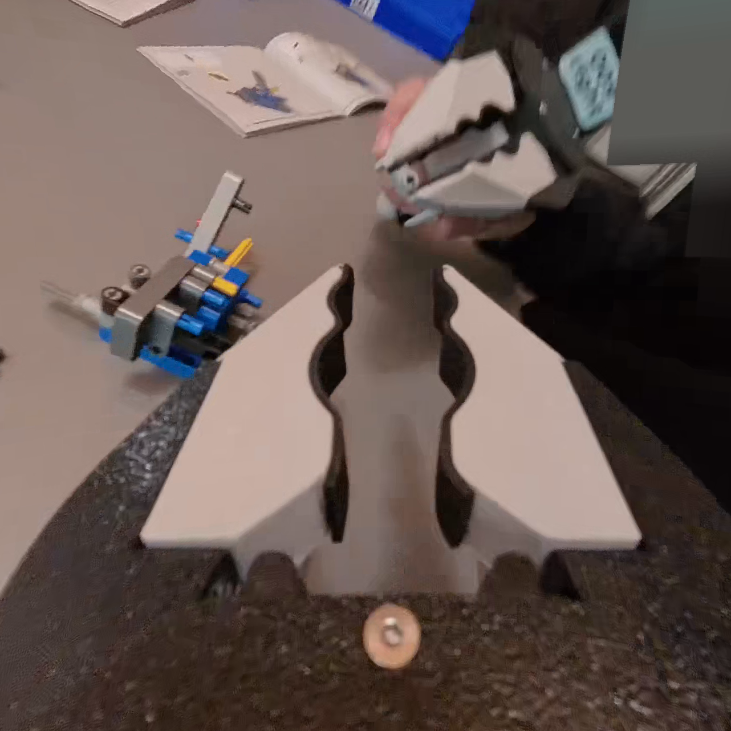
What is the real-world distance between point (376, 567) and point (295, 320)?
0.113m

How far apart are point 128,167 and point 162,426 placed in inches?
8.65

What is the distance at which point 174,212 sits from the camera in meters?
0.241

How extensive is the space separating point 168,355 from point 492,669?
16.6 centimetres

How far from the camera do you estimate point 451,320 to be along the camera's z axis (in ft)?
0.348

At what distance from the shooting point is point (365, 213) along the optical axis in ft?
1.043

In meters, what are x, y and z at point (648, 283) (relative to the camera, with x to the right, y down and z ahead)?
(0.188, -0.056, 0.286)

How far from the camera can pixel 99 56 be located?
0.962 feet

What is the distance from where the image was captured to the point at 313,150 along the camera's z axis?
1.107 ft

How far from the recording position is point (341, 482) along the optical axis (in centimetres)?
8.0

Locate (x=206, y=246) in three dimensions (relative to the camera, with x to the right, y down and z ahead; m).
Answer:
(-0.071, -0.056, 0.209)

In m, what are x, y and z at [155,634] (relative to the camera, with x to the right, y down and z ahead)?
(-0.023, 0.029, 0.056)

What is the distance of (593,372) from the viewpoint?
0.826ft

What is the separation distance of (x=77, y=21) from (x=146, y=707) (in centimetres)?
41.3

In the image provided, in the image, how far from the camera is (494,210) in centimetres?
17.9

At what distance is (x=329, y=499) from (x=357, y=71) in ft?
1.686

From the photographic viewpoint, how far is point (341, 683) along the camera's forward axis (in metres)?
0.050
